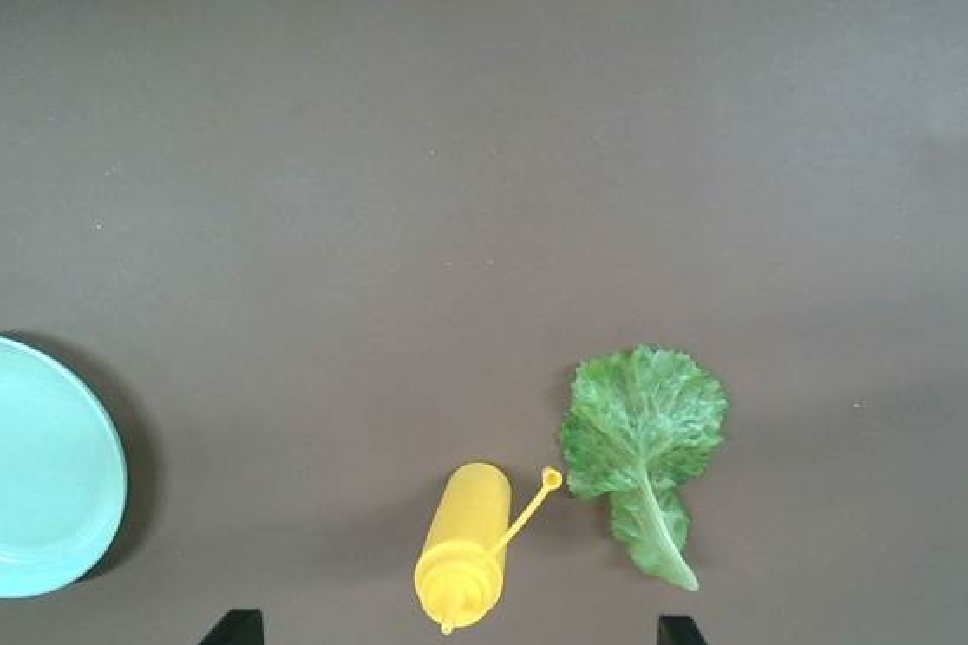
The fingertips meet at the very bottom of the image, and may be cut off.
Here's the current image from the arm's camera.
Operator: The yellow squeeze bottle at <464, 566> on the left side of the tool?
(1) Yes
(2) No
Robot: (1) Yes
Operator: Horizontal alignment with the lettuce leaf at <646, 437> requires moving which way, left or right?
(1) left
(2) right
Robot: (2) right
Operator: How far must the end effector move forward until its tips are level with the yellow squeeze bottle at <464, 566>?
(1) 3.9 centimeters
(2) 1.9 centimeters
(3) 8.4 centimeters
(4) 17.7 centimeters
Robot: (4) 17.7 centimeters
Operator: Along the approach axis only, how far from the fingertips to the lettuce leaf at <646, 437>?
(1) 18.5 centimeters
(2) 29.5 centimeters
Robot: (2) 29.5 centimeters
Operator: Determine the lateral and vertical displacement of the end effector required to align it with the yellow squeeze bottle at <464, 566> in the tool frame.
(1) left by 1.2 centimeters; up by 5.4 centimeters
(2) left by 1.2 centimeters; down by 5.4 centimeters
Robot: (2) left by 1.2 centimeters; down by 5.4 centimeters
